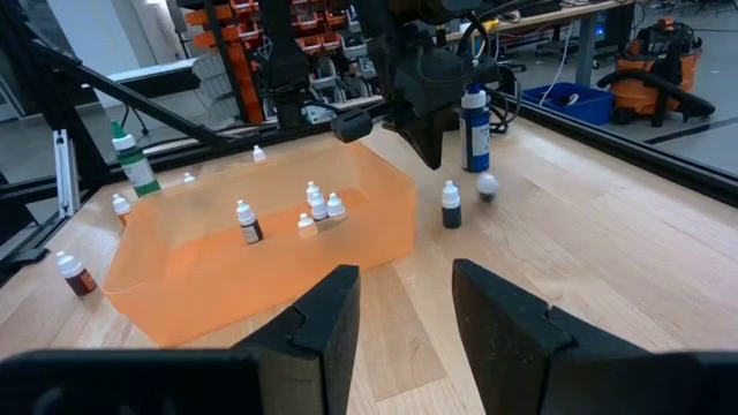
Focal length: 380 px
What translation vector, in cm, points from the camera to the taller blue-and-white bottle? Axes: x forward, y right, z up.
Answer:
(42.3, 11.9, 11.4)
